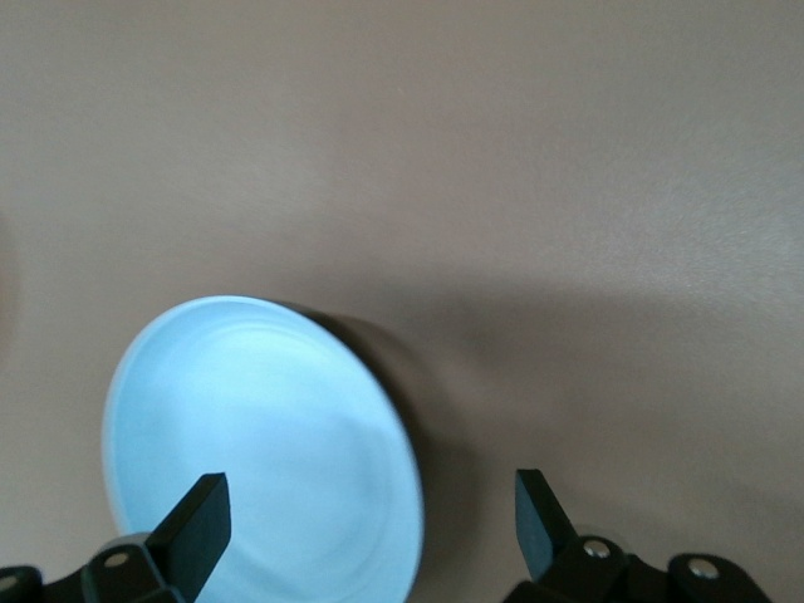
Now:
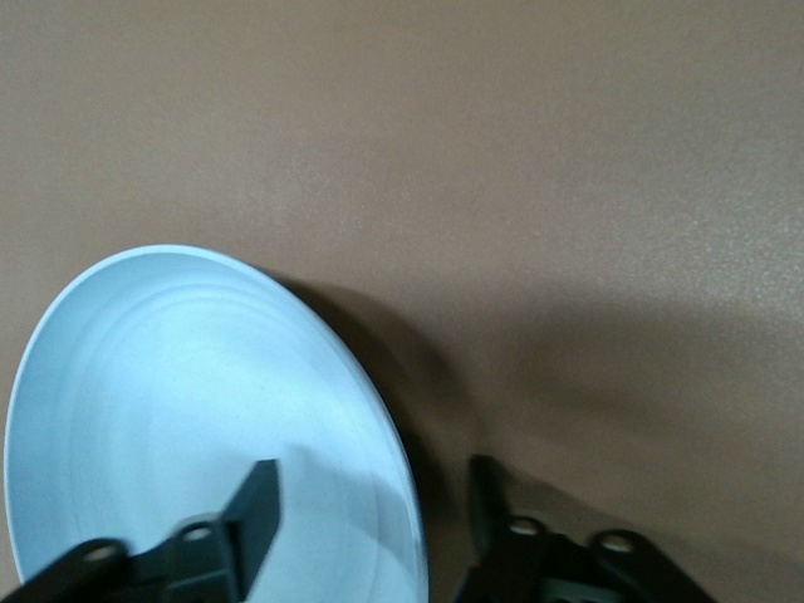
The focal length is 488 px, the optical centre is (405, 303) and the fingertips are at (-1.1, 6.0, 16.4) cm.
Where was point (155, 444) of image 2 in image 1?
[217, 433]
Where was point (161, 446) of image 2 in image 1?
[222, 435]
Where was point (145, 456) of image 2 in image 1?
[210, 442]
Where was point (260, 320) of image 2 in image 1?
[297, 343]
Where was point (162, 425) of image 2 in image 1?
[223, 419]
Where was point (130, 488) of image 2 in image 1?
[199, 465]
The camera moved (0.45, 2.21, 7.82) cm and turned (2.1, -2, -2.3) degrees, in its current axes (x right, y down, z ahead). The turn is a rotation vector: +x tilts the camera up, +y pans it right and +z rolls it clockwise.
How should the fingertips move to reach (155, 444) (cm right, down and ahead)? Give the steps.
In image 1: (217, 433)
Lens distortion: small
With the camera's turn undone = (217, 433) rotated by (-2.1, 2, 2.3) degrees = (229, 443)
Parallax in x = 229 − 155 = 74 px
Pixels from centre = 229 − 405 = -176 px
Depth = (focal length × move right − pixels from centre × move ahead) ÷ parallax = (488 × 0.45 − (-176) × 7.82) ÷ 74 = (219.6 − (-1376.32)) ÷ 74 = 1595.92 ÷ 74 = 21.6 cm
Right of the camera = (x − centre x) × depth ÷ focal length = (155 − 405) × 21.6 ÷ 488 = -11.1 cm
Down from the camera = (y − centre y) × depth ÷ focal length = (444 − 303) × 21.6 ÷ 488 = 6.2 cm
From the fingertips = (right, down, depth) − fingertips = (-11.1, 6.2, 21.6) − (-1.1, 6.0, 16.4) = (-10.0, 0.2, 5.2) cm
Between the fingers? no
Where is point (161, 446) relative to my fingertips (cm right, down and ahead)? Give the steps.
In image 1: (222, 435)
Lens distortion: small
With the camera's turn undone = (222, 435) rotated by (-2.1, 2, 2.3) degrees = (234, 445)
Parallax in x = 234 − 161 = 73 px
Pixels from centre = 234 − 405 = -171 px
Depth = (focal length × move right − pixels from centre × move ahead) ÷ parallax = (488 × 0.45 − (-171) × 7.82) ÷ 73 = (219.6 − (-1337.22)) ÷ 73 = 1556.82 ÷ 73 = 21.3 cm
Right of the camera = (x − centre x) × depth ÷ focal length = (161 − 405) × 21.3 ÷ 488 = -10.7 cm
Down from the camera = (y − centre y) × depth ÷ focal length = (446 − 303) × 21.3 ÷ 488 = 6.2 cm
From the fingertips = (right, down, depth) − fingertips = (-10.7, 6.2, 21.3) − (-1.1, 6.0, 16.4) = (-9.6, 0.2, 4.9) cm
Between the fingers? no
